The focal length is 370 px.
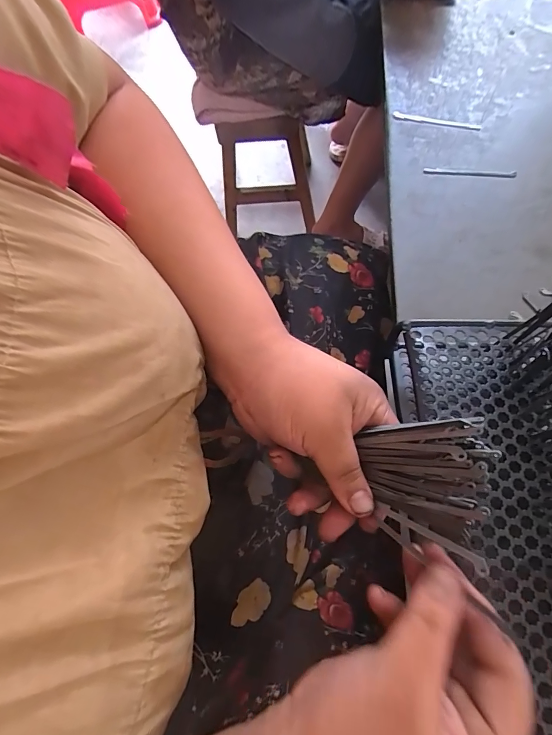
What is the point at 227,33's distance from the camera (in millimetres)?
670

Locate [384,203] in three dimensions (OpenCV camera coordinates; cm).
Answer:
(30.5, -43.7, 104.6)

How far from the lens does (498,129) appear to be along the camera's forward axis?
1.612 ft

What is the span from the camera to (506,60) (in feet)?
1.801

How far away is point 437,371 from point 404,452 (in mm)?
98

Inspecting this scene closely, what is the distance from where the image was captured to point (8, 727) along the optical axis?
0.406ft

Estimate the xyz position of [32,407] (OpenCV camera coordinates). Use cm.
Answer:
(-8.8, 1.7, 14.5)

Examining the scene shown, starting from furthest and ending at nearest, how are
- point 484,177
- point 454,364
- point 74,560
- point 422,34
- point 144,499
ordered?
point 422,34, point 484,177, point 454,364, point 144,499, point 74,560

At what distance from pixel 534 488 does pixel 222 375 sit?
0.711 ft

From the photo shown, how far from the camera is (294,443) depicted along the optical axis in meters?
0.205

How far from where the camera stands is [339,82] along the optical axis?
2.371 feet

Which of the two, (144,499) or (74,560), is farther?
(144,499)

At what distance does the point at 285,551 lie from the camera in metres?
0.319

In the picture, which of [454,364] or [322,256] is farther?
[322,256]

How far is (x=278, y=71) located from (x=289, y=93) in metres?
0.053

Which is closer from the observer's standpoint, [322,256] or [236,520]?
[236,520]

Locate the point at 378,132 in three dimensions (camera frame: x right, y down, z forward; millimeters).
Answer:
(234, -510, 863)

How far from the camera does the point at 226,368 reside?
0.754ft

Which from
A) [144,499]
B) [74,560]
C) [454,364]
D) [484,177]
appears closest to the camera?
[74,560]

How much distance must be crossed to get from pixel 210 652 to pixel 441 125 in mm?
622

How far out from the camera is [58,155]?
0.176 m

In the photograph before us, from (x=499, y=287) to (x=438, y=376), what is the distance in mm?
206

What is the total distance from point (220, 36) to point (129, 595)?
2.669ft
